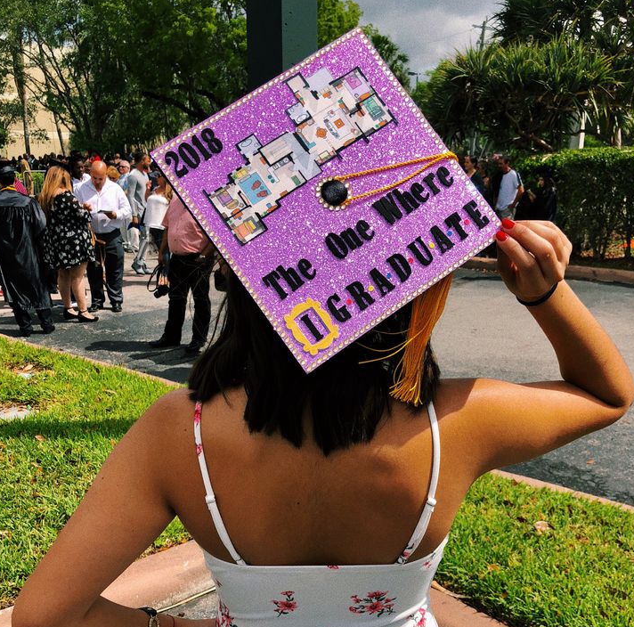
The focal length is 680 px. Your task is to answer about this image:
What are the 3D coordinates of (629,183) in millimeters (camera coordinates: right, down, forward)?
(4827, -2012, 10523)

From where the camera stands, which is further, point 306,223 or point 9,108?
point 9,108

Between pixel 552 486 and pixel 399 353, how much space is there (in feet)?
9.99

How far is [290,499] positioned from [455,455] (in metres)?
0.28

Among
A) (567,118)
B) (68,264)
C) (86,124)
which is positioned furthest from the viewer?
(86,124)

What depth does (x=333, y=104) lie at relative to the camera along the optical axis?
3.53 ft

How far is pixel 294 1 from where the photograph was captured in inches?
106

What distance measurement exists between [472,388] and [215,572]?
1.85ft

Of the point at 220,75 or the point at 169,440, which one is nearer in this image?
the point at 169,440

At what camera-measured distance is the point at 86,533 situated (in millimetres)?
1065

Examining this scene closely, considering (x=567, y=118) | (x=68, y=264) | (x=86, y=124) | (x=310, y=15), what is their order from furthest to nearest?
(x=86, y=124), (x=567, y=118), (x=68, y=264), (x=310, y=15)

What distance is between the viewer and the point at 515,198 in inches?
462

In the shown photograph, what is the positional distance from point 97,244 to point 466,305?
465 cm

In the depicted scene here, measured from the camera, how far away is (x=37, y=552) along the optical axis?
3032 millimetres

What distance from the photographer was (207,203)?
1090mm

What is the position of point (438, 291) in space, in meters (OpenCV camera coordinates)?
(0.20, -0.04, 1.12)

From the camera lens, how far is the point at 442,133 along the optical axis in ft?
50.3

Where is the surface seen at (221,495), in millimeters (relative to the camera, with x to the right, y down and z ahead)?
(-157, 299, 1117)

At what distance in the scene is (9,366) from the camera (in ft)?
19.9

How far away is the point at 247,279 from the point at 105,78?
4017 cm

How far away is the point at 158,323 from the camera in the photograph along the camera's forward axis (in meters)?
8.07

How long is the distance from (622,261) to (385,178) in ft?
36.2
